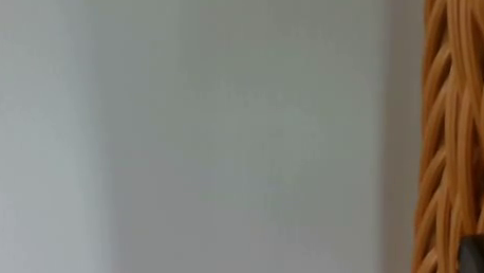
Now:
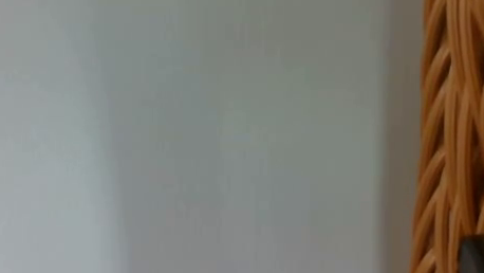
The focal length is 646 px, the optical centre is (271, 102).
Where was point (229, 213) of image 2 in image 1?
[212, 183]
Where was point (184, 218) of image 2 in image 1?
[166, 188]
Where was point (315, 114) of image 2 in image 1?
[300, 85]
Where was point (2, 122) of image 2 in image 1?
out of view
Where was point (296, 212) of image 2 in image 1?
[280, 183]
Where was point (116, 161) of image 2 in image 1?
[97, 129]
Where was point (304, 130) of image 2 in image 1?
[289, 101]
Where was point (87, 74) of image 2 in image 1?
[66, 39]
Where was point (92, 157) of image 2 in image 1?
[72, 124]
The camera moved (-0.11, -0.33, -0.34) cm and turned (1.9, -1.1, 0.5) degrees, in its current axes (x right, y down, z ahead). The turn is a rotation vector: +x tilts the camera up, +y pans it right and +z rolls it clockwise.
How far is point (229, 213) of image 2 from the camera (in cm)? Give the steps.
Same point in image 1: (212, 183)
Lens distortion: small
With the camera's turn undone = (212, 183) rotated by (-1.9, 1.1, -0.5) degrees = (225, 205)
Disparity in y = 205 - 213 = -8 px, too small to triangulate
Depth by eye ≈ 23.5 cm
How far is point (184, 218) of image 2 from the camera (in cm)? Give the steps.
Same point in image 1: (166, 188)
Lens distortion: small
With the camera's turn undone = (166, 188) rotated by (-1.9, 1.1, -0.5) degrees = (179, 210)
Disparity in y = 210 - 218 = -8 px, too small to triangulate
Depth by eye ≈ 23.0 cm
